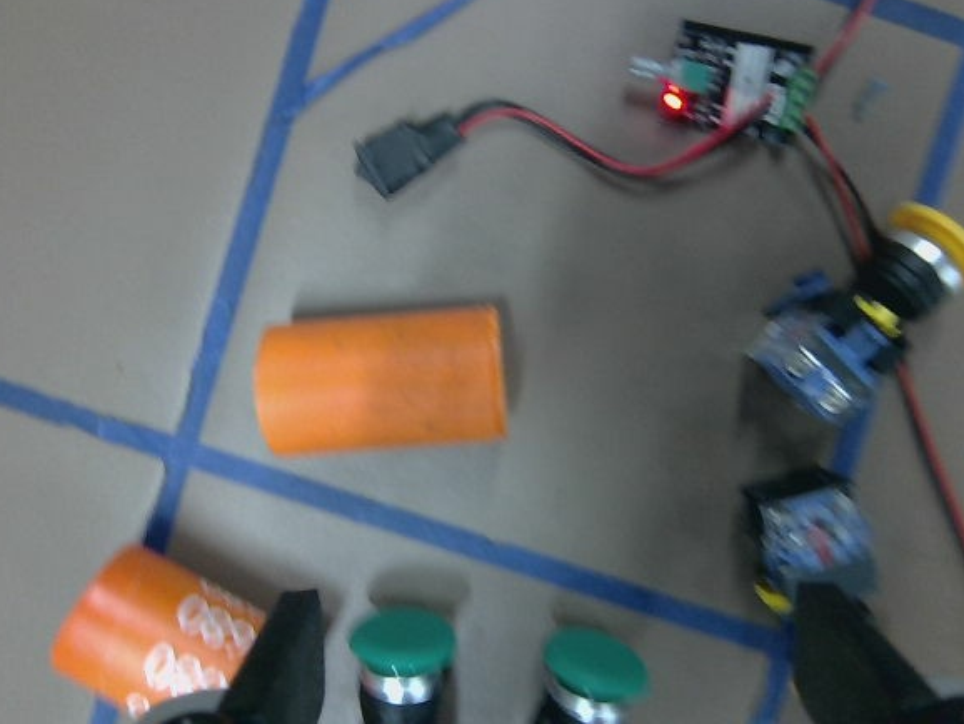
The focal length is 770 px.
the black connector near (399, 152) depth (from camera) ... 274 mm
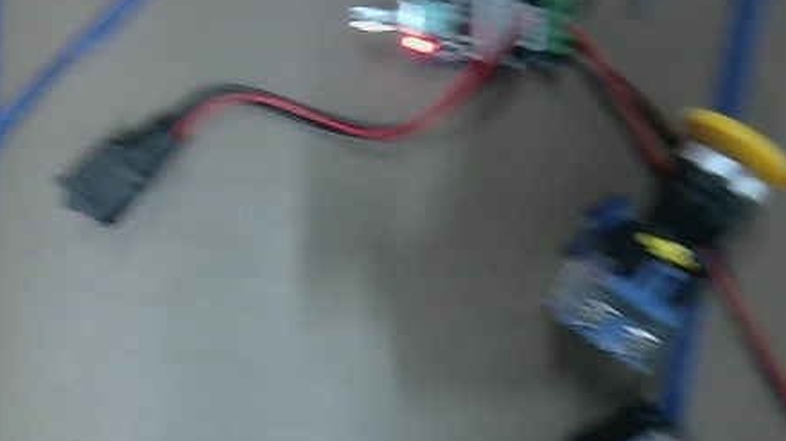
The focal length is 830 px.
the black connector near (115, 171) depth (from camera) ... 257 mm
